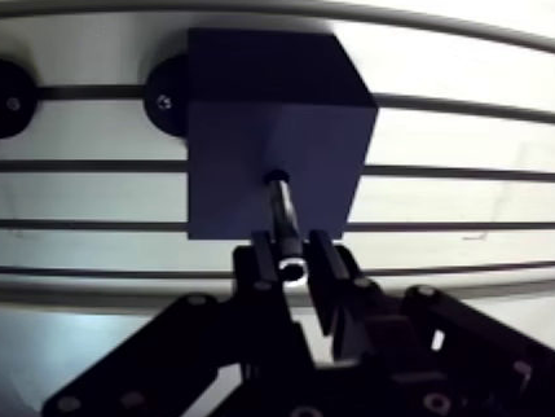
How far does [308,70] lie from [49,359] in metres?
0.35

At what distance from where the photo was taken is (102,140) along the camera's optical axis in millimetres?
264

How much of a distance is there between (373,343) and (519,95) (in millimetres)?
236

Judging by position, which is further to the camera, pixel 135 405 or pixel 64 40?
pixel 64 40

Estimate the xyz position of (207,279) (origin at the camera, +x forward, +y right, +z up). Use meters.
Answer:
(0.357, -0.050, -0.051)

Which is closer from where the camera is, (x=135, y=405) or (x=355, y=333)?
(x=135, y=405)

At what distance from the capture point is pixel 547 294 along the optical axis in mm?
427

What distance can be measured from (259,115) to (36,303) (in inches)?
10.31

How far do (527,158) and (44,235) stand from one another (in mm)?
337

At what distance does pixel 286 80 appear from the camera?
7.74 inches

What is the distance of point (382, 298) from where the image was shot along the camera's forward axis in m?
0.13

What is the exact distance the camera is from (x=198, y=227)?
0.722ft

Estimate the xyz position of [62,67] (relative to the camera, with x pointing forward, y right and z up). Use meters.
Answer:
(0.230, -0.108, 0.073)

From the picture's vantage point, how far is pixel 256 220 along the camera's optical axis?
22.3 centimetres

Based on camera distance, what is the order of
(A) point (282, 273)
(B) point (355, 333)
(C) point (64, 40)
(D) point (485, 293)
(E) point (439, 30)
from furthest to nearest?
1. (D) point (485, 293)
2. (E) point (439, 30)
3. (C) point (64, 40)
4. (A) point (282, 273)
5. (B) point (355, 333)

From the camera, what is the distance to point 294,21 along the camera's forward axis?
23.3cm

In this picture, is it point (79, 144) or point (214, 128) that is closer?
point (214, 128)

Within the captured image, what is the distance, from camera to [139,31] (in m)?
0.23

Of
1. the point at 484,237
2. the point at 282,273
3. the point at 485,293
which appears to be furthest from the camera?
the point at 485,293

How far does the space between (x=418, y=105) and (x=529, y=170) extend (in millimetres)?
117

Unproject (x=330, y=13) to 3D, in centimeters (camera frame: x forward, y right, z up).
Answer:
(23.6, 2.9, 9.7)

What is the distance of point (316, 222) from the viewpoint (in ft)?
0.75

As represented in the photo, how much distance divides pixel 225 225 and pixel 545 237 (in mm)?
302
